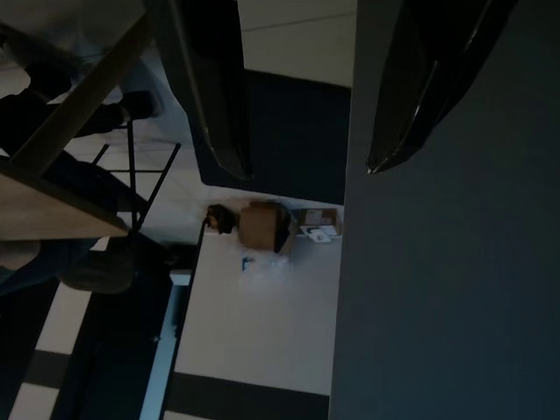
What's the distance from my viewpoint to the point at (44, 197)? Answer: About 50.4 centimeters
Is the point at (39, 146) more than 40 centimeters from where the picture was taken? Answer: Yes
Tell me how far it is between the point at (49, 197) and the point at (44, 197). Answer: About 0.8 centimeters
